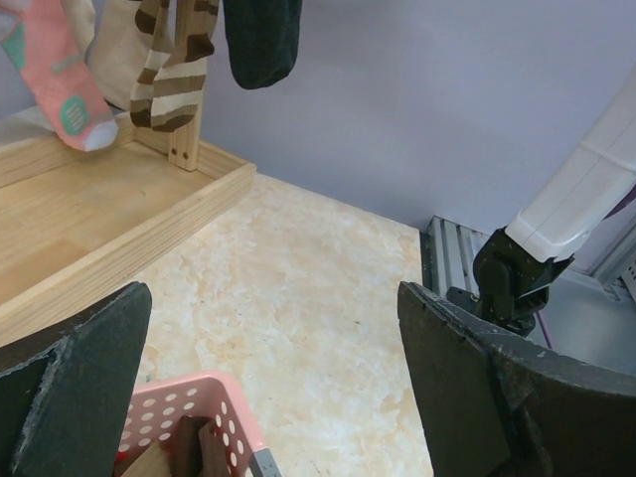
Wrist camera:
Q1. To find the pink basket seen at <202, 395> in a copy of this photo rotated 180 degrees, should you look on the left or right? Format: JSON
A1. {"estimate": "right"}

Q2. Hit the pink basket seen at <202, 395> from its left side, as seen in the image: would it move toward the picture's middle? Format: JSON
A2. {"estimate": "yes"}

